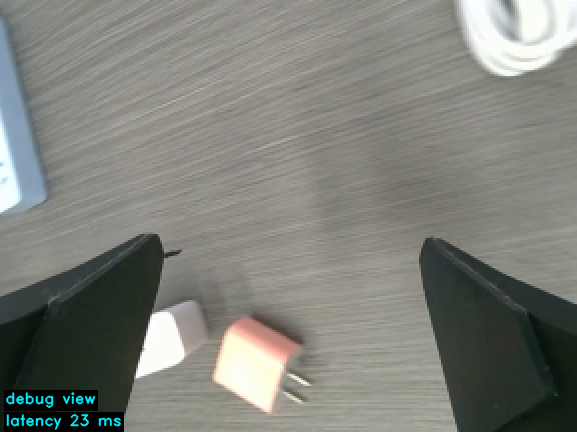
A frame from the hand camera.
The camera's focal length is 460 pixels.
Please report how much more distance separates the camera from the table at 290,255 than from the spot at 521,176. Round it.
How much farther the table at 290,255 is than the spot at 521,176 from the camera: 0.06 m.

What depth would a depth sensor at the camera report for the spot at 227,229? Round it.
Measured from the camera, the spot at 227,229 is 0.31 m away.

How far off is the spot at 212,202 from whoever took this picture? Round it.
Seen from the camera, the spot at 212,202 lies at a depth of 0.31 m.

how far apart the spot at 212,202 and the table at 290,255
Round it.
The table at 290,255 lies at a distance from the spot at 212,202 of about 0.07 m.

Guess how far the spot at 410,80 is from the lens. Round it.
The distance from the camera to the spot at 410,80 is 0.24 m.

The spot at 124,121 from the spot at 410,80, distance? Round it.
Measured in 3D, the distance from the spot at 124,121 to the spot at 410,80 is 0.21 m.

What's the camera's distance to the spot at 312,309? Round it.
In camera coordinates, the spot at 312,309 has a depth of 0.28 m.

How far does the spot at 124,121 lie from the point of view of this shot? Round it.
The camera is separated from the spot at 124,121 by 0.34 m.

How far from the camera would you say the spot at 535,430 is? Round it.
The spot at 535,430 is at a depth of 0.08 m.

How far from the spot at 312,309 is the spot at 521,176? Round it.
Between the spot at 521,176 and the spot at 312,309, the distance is 0.14 m.

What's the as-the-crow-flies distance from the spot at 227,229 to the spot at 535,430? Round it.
The vector from the spot at 227,229 to the spot at 535,430 has a length of 0.24 m.

